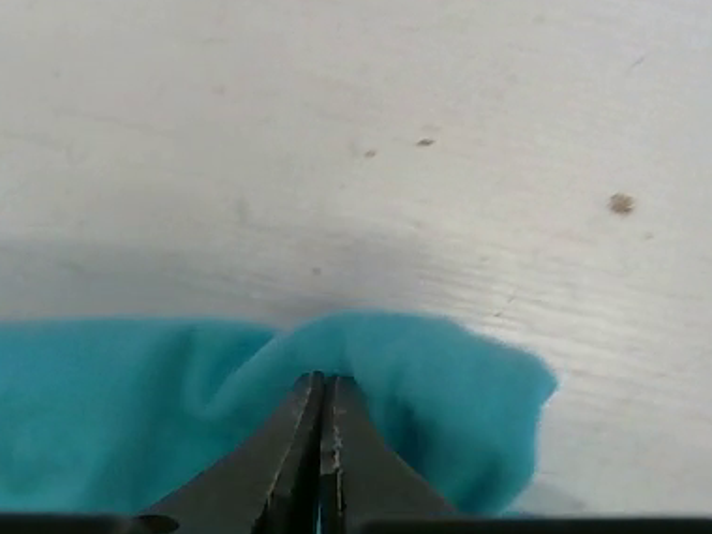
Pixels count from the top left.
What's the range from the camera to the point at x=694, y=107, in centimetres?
around 20.2 centimetres
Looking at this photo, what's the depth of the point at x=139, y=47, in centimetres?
around 20.1 centimetres
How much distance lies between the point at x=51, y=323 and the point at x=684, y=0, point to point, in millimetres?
around 188 millimetres
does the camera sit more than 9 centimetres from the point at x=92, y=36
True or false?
true
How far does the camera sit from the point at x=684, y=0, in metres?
around 0.204 metres
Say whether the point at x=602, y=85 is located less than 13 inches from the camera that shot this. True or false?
true
